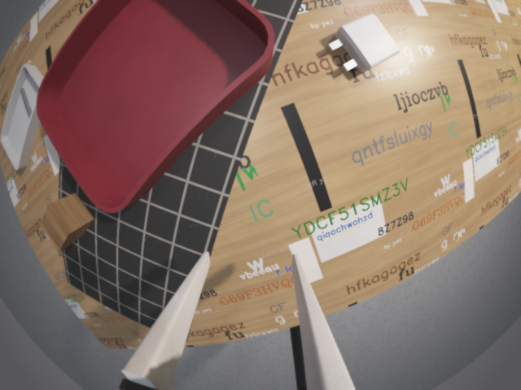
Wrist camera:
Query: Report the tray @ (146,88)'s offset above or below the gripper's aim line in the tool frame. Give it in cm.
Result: Up by 13.4 cm
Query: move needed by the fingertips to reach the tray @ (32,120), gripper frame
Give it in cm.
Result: Left by 28.8 cm, then up by 13.4 cm, then forward by 4.3 cm
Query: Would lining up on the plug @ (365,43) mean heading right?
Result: Yes
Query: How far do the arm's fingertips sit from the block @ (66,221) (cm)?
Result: 19.9 cm
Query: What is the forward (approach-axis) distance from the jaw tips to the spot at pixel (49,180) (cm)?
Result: 5.3 cm
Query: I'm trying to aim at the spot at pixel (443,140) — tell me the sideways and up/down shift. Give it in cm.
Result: Right by 21.0 cm, then up by 9.4 cm
